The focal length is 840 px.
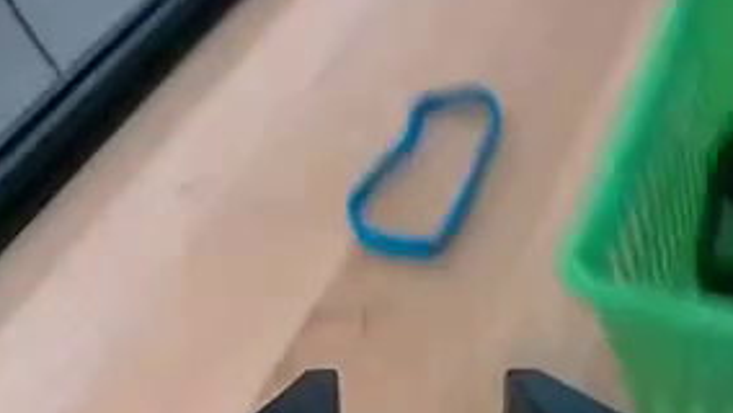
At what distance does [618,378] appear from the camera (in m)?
0.191

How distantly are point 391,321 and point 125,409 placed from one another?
0.073 metres

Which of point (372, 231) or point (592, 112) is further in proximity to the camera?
point (592, 112)

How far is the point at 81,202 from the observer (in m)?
0.276

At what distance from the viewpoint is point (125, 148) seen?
11.59 inches

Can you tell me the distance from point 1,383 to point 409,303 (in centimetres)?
11.5

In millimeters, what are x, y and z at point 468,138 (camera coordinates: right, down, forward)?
(31, -21, 262)

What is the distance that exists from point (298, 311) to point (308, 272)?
0.54 inches

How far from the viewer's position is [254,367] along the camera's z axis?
0.702ft

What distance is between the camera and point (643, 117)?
0.174 m

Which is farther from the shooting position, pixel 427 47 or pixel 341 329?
pixel 427 47

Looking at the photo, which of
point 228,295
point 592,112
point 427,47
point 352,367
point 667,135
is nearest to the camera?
point 667,135

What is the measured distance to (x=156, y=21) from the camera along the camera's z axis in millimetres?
319

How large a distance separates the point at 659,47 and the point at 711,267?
0.052 m

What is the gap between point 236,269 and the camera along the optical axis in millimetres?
240

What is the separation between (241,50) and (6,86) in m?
1.922

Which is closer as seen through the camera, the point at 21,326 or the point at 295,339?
the point at 295,339

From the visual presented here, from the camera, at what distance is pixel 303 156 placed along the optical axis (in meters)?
0.272

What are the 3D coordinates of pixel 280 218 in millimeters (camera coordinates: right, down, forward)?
(-26, 4, 252)

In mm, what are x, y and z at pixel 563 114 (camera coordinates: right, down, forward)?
(61, -28, 261)

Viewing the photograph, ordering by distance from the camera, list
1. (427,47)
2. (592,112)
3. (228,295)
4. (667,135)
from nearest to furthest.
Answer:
(667,135), (228,295), (592,112), (427,47)

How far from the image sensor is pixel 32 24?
2.233 meters

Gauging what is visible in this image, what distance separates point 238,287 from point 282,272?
1.3 centimetres
